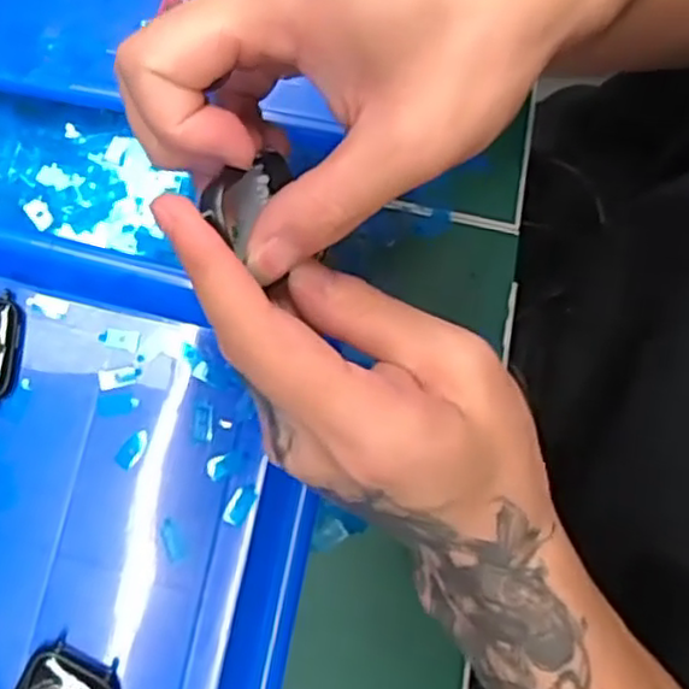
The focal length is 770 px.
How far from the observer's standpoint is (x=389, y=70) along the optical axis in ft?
0.648

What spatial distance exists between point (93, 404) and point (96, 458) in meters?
0.022

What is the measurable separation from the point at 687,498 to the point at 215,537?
7.10 inches

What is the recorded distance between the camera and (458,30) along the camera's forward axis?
19.9 cm

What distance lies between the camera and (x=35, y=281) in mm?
315

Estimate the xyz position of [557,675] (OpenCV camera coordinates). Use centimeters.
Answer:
(6.0, 9.6, 27.1)

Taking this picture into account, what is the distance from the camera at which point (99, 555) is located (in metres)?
0.322

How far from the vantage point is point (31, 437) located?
1.038ft

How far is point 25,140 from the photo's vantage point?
1.057 ft

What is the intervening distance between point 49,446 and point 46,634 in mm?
72

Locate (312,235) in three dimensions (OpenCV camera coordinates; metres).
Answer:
(-0.010, -0.032, 0.216)

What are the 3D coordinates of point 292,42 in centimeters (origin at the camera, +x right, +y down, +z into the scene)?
(-1.4, -7.8, 18.9)

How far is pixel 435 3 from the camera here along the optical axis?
0.644ft

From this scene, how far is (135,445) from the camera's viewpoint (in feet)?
1.053

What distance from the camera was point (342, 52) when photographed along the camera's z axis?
7.59 inches

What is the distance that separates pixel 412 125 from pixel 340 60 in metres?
0.026
